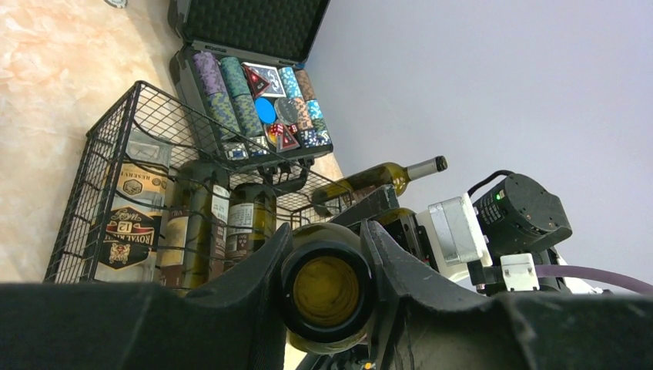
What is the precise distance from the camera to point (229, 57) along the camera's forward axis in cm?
56.5

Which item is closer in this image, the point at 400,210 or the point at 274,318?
the point at 274,318

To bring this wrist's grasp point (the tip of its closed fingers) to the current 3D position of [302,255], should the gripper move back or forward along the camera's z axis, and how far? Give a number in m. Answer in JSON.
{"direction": "back", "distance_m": 0.045}

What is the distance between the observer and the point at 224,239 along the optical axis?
439 mm

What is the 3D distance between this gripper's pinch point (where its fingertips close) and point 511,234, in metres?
0.189

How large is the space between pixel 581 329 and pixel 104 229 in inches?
12.46

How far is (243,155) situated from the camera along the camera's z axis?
531 millimetres

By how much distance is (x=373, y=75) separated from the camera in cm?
83.9

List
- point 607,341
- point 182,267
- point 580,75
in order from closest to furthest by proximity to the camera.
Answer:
point 607,341 → point 182,267 → point 580,75

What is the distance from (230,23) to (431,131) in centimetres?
50.5

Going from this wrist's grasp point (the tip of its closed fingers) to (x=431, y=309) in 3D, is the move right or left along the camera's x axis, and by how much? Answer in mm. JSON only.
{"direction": "right", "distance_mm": 17}

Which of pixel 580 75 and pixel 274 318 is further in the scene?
pixel 580 75

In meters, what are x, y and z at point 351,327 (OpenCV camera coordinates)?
(0.006, 0.044, 0.101)

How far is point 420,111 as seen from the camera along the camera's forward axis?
0.811 metres

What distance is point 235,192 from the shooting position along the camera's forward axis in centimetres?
51.4

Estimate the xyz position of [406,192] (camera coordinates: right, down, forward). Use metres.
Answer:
(0.202, 0.019, 0.895)

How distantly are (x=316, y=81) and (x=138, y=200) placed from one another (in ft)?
2.159

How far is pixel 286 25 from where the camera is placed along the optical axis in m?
0.683

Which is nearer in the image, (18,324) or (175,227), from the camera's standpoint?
(18,324)

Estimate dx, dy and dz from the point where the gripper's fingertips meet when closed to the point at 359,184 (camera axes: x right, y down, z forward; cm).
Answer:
(5.6, -2.0, 51.9)

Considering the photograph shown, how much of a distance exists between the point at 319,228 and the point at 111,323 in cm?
9.2

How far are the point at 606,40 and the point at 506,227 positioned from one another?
1.869ft

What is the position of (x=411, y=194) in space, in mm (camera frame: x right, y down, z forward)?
(213, 25, 890)

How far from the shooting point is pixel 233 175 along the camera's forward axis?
557 mm

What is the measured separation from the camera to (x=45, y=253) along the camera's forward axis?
0.347 metres

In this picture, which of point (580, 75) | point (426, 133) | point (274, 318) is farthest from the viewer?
point (426, 133)

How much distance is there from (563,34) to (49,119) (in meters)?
0.839
